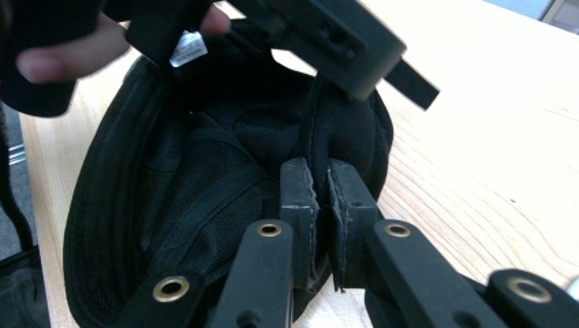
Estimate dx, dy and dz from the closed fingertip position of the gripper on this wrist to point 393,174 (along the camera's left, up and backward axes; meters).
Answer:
(-0.067, -0.001, -0.102)

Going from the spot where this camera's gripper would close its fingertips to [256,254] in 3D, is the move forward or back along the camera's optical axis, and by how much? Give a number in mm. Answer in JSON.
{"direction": "back", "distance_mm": 49}

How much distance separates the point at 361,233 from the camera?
3.02 inches

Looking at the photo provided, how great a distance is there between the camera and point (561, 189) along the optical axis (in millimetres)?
210

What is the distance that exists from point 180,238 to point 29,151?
19.3cm

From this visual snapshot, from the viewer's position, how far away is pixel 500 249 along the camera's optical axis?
17.7 centimetres

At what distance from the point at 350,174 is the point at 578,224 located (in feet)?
0.639

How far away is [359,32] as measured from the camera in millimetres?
72

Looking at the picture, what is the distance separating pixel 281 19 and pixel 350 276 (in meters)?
0.076

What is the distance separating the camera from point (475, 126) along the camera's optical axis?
0.831 ft

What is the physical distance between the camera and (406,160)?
22.4 centimetres

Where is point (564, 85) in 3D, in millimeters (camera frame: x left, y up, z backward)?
(-279, 79, -299)

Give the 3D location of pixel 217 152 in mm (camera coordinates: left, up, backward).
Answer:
(36, 6, -152)

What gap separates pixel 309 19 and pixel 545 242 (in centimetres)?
20.4

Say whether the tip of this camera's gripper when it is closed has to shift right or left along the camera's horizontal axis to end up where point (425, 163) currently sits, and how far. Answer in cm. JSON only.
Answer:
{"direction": "right", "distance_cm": 9.4}

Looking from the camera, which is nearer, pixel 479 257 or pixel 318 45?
pixel 318 45

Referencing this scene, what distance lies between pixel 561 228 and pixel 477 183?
0.174ft

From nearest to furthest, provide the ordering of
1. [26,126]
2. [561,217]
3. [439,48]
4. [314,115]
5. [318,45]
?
1. [318,45]
2. [314,115]
3. [561,217]
4. [26,126]
5. [439,48]

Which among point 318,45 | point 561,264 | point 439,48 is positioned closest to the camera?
point 318,45

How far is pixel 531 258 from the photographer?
0.174 metres

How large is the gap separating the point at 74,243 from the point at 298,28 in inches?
4.37

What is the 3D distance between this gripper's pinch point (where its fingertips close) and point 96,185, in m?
0.087

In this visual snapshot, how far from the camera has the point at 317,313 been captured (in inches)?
5.95

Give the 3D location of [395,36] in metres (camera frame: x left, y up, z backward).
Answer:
(-0.028, 0.033, -0.077)

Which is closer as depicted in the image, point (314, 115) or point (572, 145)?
point (314, 115)

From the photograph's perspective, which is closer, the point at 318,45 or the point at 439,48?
the point at 318,45

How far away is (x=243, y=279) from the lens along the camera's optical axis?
56 millimetres
